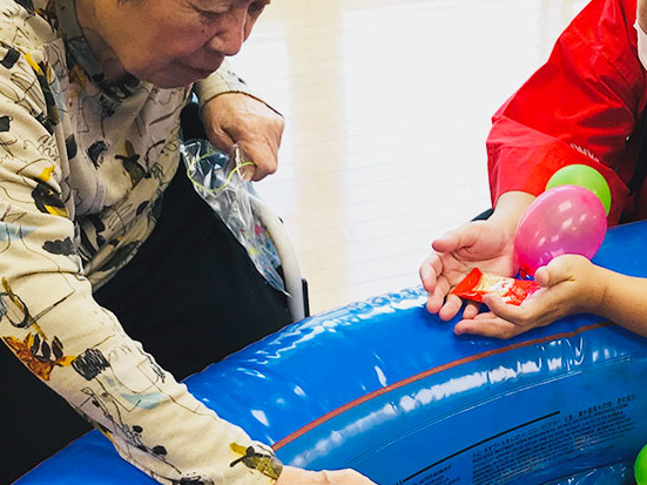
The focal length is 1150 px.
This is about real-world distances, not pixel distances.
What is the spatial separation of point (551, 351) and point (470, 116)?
1894mm

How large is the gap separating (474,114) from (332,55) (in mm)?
610

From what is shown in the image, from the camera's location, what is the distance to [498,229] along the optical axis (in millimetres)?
1695

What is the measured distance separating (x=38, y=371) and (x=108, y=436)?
0.14 m

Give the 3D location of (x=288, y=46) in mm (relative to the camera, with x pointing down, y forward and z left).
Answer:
(-650, 3897, 114)

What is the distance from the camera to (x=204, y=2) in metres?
1.29

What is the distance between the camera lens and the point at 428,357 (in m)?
1.59

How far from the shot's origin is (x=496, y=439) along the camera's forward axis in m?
1.62

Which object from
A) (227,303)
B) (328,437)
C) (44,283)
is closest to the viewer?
(44,283)

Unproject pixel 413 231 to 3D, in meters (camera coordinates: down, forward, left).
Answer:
(-0.03, 2.91, -0.23)

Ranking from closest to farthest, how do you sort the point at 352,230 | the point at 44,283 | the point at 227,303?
the point at 44,283
the point at 227,303
the point at 352,230

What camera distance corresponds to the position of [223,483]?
1273mm

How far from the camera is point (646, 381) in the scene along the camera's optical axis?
5.40ft

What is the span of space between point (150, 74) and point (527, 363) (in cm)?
65

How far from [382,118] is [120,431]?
2.27 meters

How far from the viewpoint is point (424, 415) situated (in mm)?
1565

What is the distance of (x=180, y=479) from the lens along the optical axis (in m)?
1.29

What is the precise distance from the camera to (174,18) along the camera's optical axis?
1297 millimetres

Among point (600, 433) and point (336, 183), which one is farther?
point (336, 183)

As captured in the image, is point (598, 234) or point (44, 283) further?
point (598, 234)

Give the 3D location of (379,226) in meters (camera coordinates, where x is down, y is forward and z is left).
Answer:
(-0.04, 2.94, -0.14)

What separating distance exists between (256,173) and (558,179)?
45 centimetres

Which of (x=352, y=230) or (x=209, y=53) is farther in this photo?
(x=352, y=230)
